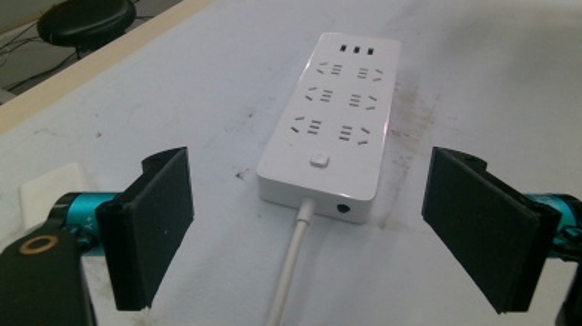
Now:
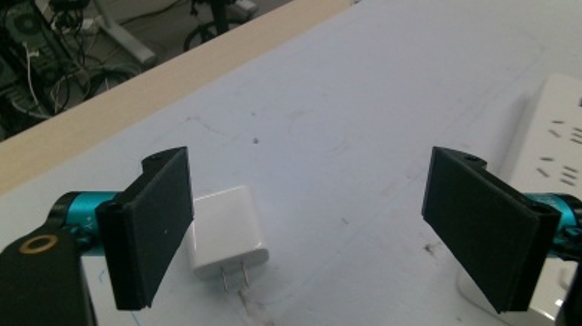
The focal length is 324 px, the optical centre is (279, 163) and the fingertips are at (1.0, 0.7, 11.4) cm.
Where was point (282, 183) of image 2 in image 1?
[121, 160]
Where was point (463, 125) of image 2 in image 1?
[270, 85]
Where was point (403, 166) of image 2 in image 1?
[222, 124]
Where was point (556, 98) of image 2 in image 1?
[324, 48]
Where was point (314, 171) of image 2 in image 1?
[148, 145]
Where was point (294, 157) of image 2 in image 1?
[132, 139]
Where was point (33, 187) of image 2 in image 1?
out of view
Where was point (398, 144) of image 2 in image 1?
[219, 109]
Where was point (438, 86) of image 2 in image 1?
[253, 62]
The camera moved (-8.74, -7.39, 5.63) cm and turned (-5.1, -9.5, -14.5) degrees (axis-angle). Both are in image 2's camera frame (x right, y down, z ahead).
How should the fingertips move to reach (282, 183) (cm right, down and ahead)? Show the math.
Same point in image 1: (121, 160)
Lens distortion: small
With the camera's turn undone = (121, 160) rotated by (5.1, 9.5, 14.5) degrees = (190, 101)
Shift in x = 190 - 282 = -92 px
Pixels from centre = 190 - 279 = -89 px
Depth = (focal length * move right - pixels from centre * move ahead) / shift = (324 * (-8.74) - (-89) * 5.63) / (-92) = (-2831.76 - (-501.07)) / (-92) = -2330.69 / (-92) = 25.3 cm
Right of the camera = (x - centre x) * depth / focal length = (282 - 279) * 25.3 / 324 = 0.2 cm
Down from the camera = (y - centre y) * depth / focal length = (183 - 163) * 25.3 / 324 = 1.6 cm
Offset = (right, down, depth) - fingertips = (0.2, 1.6, 25.3) - (1.0, 0.7, 11.4) = (-0.8, 0.9, 13.9) cm
Between the fingers? no
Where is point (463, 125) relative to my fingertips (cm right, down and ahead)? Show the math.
Same point in image 1: (270, 85)
Lens distortion: small
With the camera's turn undone = (270, 85) rotated by (5.1, 9.5, 14.5) degrees = (348, 60)
Shift in x = 348 - 463 = -115 px
Pixels from centre = 348 - 279 = 69 px
Depth = (focal length * move right - pixels from centre * move ahead) / shift = (324 * (-8.74) - 69 * 5.63) / (-115) = (-2831.76 - 388.47) / (-115) = -3220.23 / (-115) = 28.0 cm
Right of the camera ≈ 16.1 cm
Down from the camera ≈ -3.3 cm
Offset = (right, down, depth) - fingertips = (16.1, -3.3, 28.0) - (1.0, 0.7, 11.4) = (15.1, -4.0, 16.6) cm
Between the fingers? no
